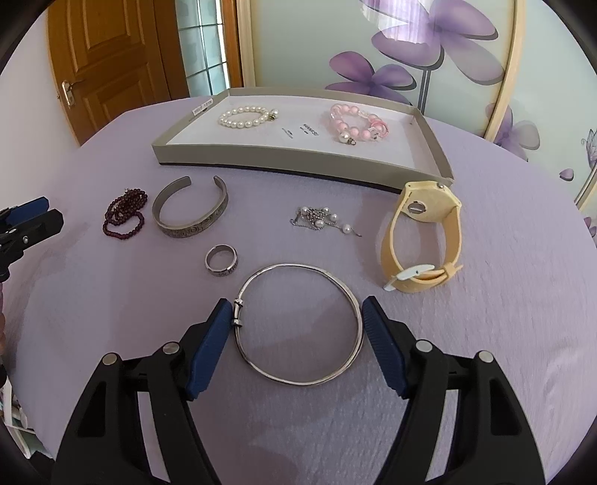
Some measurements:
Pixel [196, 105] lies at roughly 13.3 inches from the camera.
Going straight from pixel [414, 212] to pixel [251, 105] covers 11.0 inches.
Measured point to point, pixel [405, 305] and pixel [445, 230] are 2.7 inches apart.
